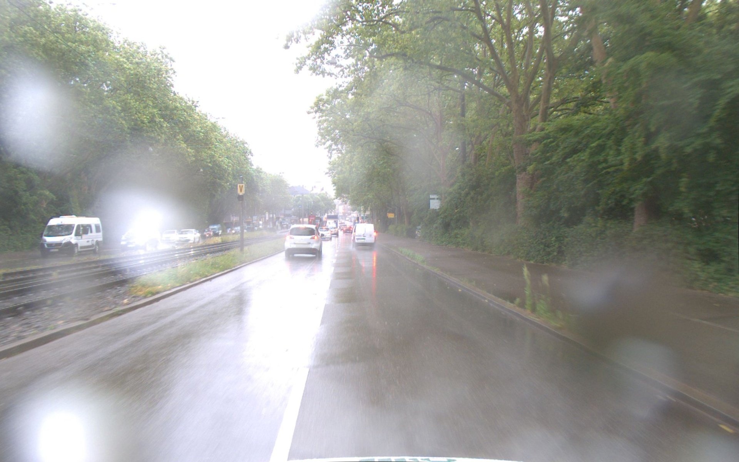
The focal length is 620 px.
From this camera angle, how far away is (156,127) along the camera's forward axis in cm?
5426

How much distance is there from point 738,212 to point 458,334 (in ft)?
22.7

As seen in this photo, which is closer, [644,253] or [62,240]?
[644,253]

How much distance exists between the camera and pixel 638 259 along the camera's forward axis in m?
16.0

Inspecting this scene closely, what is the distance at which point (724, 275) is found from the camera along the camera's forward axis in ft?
41.9

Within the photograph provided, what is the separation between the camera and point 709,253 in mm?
13730

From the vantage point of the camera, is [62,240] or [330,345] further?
[62,240]

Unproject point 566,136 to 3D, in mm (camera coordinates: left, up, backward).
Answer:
(-4953, 2250, -16122)

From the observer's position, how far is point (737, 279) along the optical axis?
40.3 ft

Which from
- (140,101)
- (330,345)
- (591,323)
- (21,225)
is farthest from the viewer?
(140,101)

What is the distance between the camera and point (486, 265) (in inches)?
899

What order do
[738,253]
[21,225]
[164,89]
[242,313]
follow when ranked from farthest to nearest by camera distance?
1. [164,89]
2. [21,225]
3. [242,313]
4. [738,253]

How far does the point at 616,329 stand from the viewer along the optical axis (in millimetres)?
9008

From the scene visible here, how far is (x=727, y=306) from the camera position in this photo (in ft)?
35.3

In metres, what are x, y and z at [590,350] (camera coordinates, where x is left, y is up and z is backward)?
(-2.79, -1.52, -8.05)

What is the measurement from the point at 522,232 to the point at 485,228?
246 inches

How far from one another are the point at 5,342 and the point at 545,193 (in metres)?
21.0

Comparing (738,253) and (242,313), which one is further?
(242,313)

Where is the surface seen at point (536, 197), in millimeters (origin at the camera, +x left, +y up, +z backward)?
(-6562, 1163, -25378)

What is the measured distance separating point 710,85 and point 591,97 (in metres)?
7.49

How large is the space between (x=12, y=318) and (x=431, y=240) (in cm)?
4455

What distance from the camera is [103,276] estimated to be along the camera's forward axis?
1861 cm

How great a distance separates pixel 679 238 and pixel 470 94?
20.4 meters
